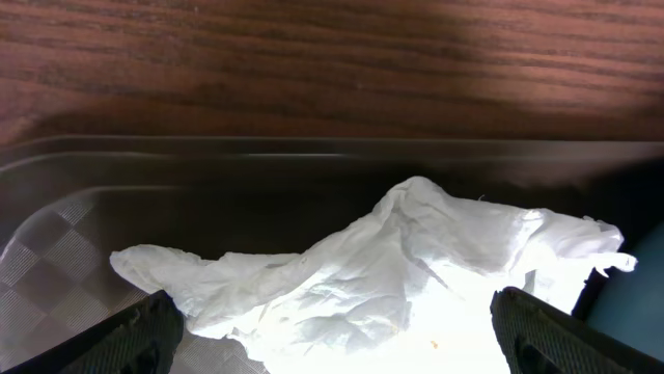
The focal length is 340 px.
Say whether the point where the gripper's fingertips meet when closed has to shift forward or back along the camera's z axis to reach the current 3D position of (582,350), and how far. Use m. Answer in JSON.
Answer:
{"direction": "back", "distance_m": 0.030}

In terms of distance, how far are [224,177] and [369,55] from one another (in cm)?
6.2

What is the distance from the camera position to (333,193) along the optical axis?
11.3 cm

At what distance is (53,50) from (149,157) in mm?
43

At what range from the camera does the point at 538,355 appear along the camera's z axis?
0.081m

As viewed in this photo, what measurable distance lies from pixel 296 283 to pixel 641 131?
14.9 cm

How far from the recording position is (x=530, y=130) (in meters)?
0.126

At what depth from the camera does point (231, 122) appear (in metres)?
0.106

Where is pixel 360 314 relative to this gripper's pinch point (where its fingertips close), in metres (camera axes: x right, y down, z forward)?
(0.009, 0.005, 0.007)

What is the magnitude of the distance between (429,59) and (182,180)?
0.296 ft

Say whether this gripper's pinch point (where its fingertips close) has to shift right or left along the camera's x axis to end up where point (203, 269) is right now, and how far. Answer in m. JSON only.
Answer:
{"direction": "left", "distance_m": 0.038}

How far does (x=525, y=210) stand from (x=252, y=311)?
0.306ft

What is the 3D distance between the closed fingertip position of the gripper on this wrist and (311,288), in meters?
0.009

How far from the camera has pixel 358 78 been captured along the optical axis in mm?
112

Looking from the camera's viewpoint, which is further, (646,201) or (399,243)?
(646,201)

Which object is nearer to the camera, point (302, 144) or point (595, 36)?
point (302, 144)

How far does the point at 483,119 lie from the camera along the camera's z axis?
0.122m

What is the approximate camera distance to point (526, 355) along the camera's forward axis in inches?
3.30

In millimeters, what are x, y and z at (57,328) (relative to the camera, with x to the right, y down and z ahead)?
(-84, 43, 102)

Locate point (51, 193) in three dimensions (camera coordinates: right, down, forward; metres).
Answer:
(-0.081, 0.002, 0.095)

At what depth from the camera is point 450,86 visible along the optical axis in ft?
0.388

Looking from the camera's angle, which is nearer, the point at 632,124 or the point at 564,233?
the point at 564,233

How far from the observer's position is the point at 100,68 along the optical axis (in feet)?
0.323

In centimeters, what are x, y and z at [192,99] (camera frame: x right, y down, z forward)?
(-4.4, -2.7, 10.4)
